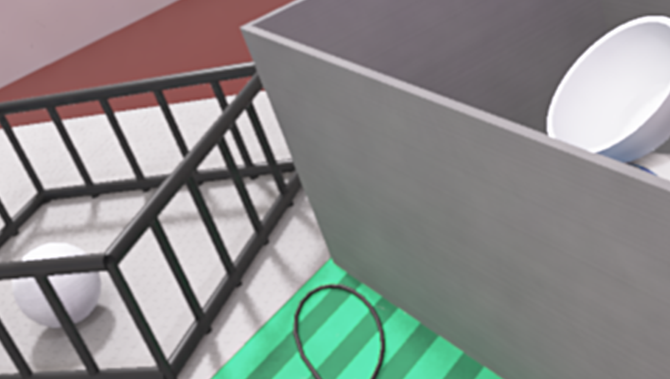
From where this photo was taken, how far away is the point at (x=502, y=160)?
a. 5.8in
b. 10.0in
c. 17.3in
c. 17.3in
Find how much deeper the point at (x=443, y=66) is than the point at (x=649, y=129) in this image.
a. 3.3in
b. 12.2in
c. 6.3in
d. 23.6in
c. 6.3in
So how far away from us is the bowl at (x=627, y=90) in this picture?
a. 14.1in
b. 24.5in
b. 24.5in
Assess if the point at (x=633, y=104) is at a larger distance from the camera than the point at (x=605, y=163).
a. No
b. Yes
b. Yes
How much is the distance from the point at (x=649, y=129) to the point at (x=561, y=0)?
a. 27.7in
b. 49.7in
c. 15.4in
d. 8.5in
d. 8.5in
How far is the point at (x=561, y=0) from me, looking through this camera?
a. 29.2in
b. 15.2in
a. 29.2in
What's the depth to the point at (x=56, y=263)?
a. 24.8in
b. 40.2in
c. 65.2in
a. 24.8in
